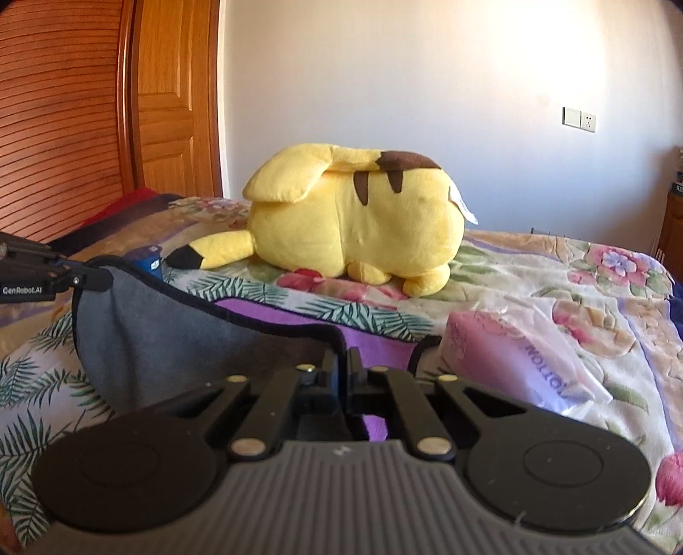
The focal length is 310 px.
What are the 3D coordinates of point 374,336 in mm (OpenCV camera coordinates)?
(35, 63, 347)

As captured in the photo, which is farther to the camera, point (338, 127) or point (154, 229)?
point (338, 127)

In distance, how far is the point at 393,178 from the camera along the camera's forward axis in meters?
0.470

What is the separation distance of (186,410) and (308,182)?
45.5 cm

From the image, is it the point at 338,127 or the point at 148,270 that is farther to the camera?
the point at 338,127

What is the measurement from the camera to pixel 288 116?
4.907 ft

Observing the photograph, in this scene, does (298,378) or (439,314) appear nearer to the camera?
(298,378)

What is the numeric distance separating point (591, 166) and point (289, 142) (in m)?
1.514

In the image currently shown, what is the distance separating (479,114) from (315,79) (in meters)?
0.810

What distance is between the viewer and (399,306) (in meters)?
0.452

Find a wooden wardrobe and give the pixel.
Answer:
(64,119)

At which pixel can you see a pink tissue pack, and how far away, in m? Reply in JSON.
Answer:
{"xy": [512, 363], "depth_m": 0.224}

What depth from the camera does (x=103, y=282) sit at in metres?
0.185

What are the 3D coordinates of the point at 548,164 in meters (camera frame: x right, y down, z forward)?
(0.906, -0.509, 1.114)

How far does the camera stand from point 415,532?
0.035 metres

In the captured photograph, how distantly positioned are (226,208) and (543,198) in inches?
50.88

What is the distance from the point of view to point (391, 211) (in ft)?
1.518

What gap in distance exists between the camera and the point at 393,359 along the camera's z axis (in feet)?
1.028

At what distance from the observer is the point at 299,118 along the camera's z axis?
1.479 m
